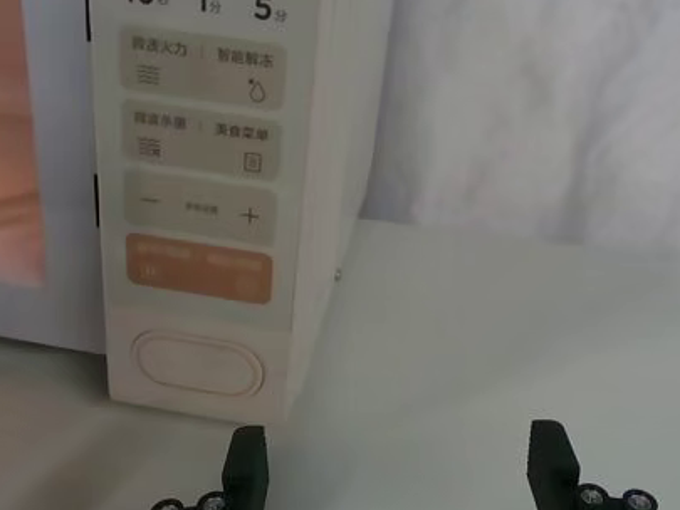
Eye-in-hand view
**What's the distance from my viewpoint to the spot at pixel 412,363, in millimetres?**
From the viewpoint of this photo, the spot at pixel 412,363 is 368 millimetres away.

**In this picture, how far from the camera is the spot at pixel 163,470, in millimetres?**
Seen from the camera, the spot at pixel 163,470 lies at a depth of 282 millimetres.

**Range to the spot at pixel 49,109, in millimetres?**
The depth of the spot at pixel 49,109 is 241 millimetres.

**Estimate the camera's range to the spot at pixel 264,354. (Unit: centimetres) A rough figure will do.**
The camera is separated from the spot at pixel 264,354 by 28 centimetres.

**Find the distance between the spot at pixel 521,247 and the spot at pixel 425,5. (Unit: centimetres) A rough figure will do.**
A string stretched from the spot at pixel 521,247 to the spot at pixel 425,5 would measure 21 centimetres.

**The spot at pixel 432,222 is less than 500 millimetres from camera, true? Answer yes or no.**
No.

